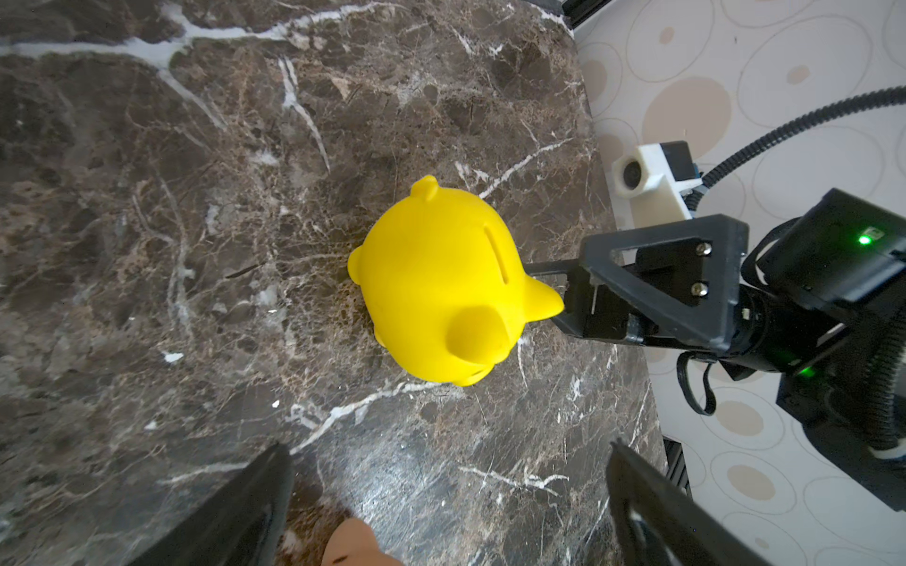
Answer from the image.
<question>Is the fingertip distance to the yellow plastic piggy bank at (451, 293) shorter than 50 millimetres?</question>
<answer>Nope</answer>
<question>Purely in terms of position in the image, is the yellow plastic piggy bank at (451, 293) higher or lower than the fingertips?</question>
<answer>Higher</answer>
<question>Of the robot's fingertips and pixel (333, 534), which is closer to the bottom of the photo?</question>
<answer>Pixel (333, 534)</answer>
